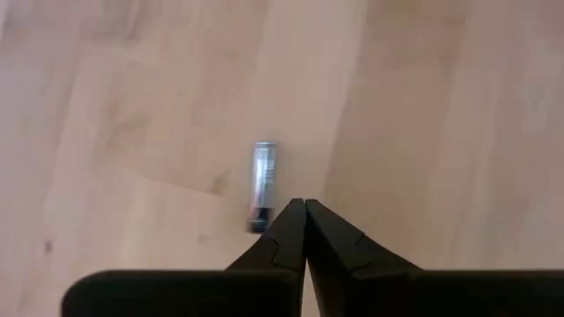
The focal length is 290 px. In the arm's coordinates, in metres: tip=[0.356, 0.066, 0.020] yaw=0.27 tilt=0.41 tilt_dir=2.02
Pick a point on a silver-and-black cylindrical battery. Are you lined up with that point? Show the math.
Silver-and-black cylindrical battery: pixel (263, 193)
Spot straight below the gripper: (310, 204)
Error right in the picture ≈ -0.022 m
Error up in the picture ≈ 0.005 m
Picture right, in the arm's axes = (cos(yaw), sin(yaw)) = (cos(0.27), sin(0.27)) = (0.964, 0.267)
Picture up, in the arm's axes = (-sin(yaw), cos(yaw)) = (-0.267, 0.964)
Move = error right * picture right + error up * picture up = -0.022 * (0.964, 0.267) + 0.005 * (-0.267, 0.964) = (-0.023, -0.001) m
Target = tip + move = (0.356, 0.066) + (-0.023, -0.001) = (0.333, 0.065) m
Distance to move = sqrt((-0.023)^2 + (-0.001)^2) = 0.023 m
Lined up (within 0.02 m)? 0.023 >= 0.02, so no
